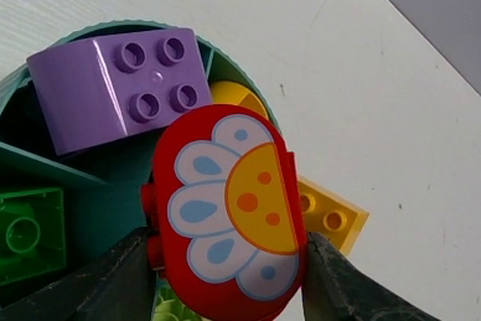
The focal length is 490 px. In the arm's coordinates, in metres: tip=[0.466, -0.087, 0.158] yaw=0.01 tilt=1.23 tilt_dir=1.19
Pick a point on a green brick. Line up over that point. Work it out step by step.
Green brick: at (22, 224)
Where the gripper would land: (228, 241)
Error right in the image ≈ -0.034 m
Error up in the image ≈ 0.007 m
Image right, in the arm's axes = (cos(yaw), sin(yaw)) = (cos(0.01), sin(0.01)) = (1.000, 0.010)
Image up, in the arm's axes = (-sin(yaw), cos(yaw)) = (-0.010, 1.000)
Move = error right × image right + error up × image up = -0.034 × (1.000, 0.010) + 0.007 × (-0.010, 1.000) = (-0.034, 0.007) m
Goal = tip + move = (0.466, -0.087) + (-0.034, 0.007) = (0.432, -0.080) m
Distance to move = √((-0.034)² + 0.007²) = 0.035 m
Lined up already (within 0.02 m)? 0.035 ≥ 0.02, so no
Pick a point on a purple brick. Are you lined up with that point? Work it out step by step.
Purple brick: at (108, 88)
Where the gripper would land: (228, 241)
Error right in the image ≈ -0.032 m
Error up in the image ≈ 0.045 m
Image right, in the arm's axes = (cos(yaw), sin(yaw)) = (cos(0.01), sin(0.01)) = (1.000, 0.010)
Image up, in the arm's axes = (-sin(yaw), cos(yaw)) = (-0.010, 1.000)
Move = error right × image right + error up × image up = -0.032 × (1.000, 0.010) + 0.045 × (-0.010, 1.000) = (-0.032, 0.045) m
Goal = tip + move = (0.466, -0.087) + (-0.032, 0.045) = (0.434, -0.042) m
Distance to move = √((-0.032)² + 0.045²) = 0.055 m
Lined up (within 0.02 m)? 0.055 ≥ 0.02, so no
